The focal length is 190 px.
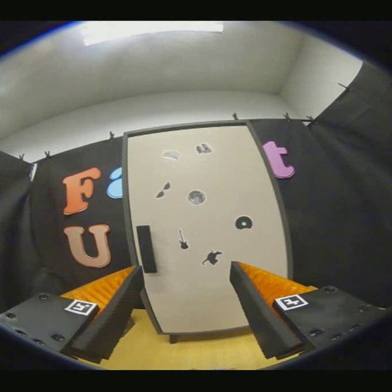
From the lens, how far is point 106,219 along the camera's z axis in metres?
0.894

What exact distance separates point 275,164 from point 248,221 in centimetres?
72.1

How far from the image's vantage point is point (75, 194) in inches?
37.15

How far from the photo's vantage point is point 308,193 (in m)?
0.969

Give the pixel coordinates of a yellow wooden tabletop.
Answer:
(180, 349)

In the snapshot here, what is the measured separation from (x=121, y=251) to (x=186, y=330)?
0.586 m

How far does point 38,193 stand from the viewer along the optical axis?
94.9cm

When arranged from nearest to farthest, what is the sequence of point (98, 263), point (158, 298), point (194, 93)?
point (158, 298), point (98, 263), point (194, 93)

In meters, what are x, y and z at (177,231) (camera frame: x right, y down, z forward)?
(-0.044, 0.101, 0.447)

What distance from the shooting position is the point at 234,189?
478mm

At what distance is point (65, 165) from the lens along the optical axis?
1032 millimetres

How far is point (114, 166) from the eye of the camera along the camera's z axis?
100.3 centimetres

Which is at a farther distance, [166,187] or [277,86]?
[277,86]

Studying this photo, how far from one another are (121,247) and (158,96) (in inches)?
87.79

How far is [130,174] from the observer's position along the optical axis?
1.620 feet

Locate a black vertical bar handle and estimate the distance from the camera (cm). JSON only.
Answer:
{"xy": [147, 248], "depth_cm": 41.7}

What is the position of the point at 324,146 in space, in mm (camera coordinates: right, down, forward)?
(929, -417, 1071)

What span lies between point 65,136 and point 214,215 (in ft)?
7.632
